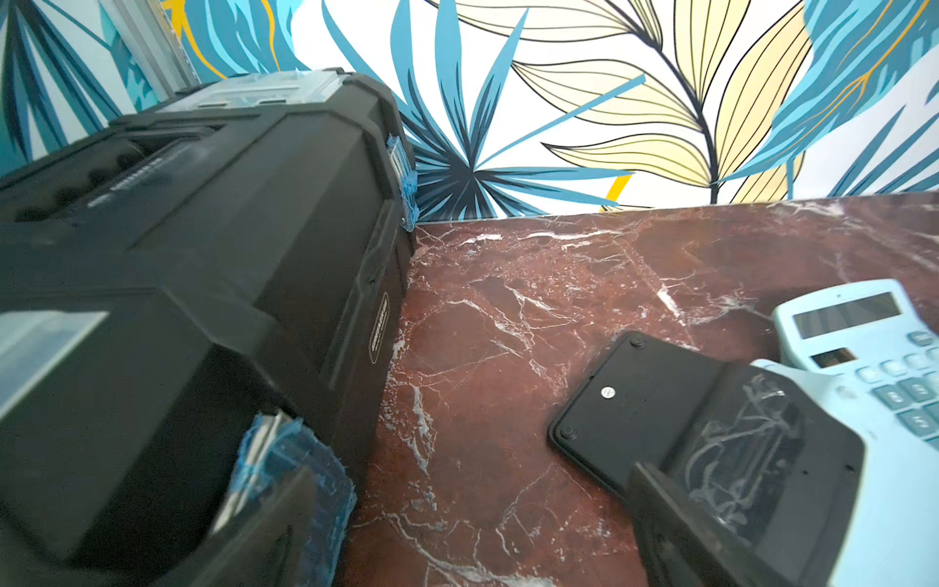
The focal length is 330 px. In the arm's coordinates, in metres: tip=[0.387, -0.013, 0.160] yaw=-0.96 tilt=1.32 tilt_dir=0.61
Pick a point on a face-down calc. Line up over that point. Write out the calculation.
Face-down calc: at (661, 406)
Where the gripper would land: (470, 585)
Gap right in the image ≈ 0.130 m
Gap up in the image ≈ 0.081 m
Image right, in the arm's axes = (cos(yaw), sin(yaw)) = (cos(-0.96), sin(-0.96)) = (0.574, -0.819)
Image up, in the arm's axes = (-sin(yaw), cos(yaw)) = (0.819, 0.574)
Move = gap right × image right + gap up × image up = 0.130 × (0.574, -0.819) + 0.081 × (0.819, 0.574) = (0.141, -0.060) m
New position = tip + move = (0.387, -0.013) + (0.141, -0.060) = (0.528, -0.073) m
Length of the move = √(0.141² + (-0.060)²) = 0.153 m
Lined up already (within 0.02 m)? 0.153 ≥ 0.02, so no
